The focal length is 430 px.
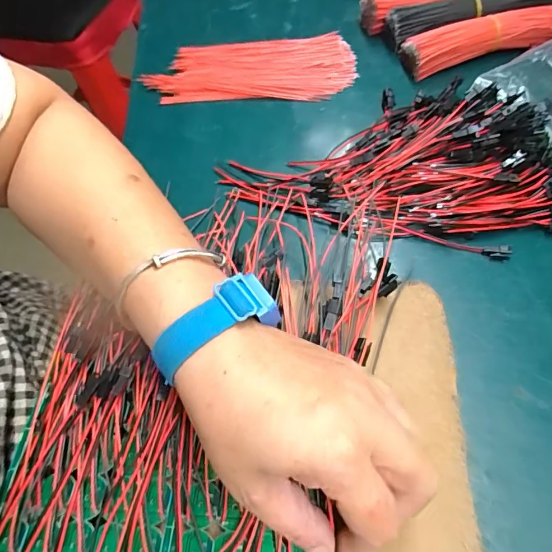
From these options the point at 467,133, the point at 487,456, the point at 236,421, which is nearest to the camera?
the point at 236,421

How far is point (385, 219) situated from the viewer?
12.89 inches

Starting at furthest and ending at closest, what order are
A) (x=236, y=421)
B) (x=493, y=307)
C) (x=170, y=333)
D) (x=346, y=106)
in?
(x=346, y=106)
(x=493, y=307)
(x=170, y=333)
(x=236, y=421)

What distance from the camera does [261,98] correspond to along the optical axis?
1.387ft

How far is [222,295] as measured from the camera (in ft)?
0.703

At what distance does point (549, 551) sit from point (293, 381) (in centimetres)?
16.3

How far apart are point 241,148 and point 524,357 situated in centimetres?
28.0

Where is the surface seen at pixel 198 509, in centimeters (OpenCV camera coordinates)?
(-4.1, 12.3, 23.5)

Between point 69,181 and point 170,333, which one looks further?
point 69,181

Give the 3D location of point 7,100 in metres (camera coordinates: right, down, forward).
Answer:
(-0.155, -0.102, 0.251)

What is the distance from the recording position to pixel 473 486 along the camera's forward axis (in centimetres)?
23.9

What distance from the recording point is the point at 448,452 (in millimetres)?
245

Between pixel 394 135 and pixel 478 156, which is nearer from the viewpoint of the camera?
pixel 478 156

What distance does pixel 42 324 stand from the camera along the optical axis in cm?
36.8

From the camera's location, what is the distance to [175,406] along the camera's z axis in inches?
9.80

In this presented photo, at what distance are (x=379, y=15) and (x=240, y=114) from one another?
191 millimetres

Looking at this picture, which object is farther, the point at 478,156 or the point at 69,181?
the point at 478,156

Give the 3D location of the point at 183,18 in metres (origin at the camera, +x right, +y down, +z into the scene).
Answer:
(-0.111, -0.311, 0.511)

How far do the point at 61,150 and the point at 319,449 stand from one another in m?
0.222

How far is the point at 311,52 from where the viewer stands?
0.445 metres

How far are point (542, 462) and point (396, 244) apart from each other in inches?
6.52

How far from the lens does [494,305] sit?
292mm
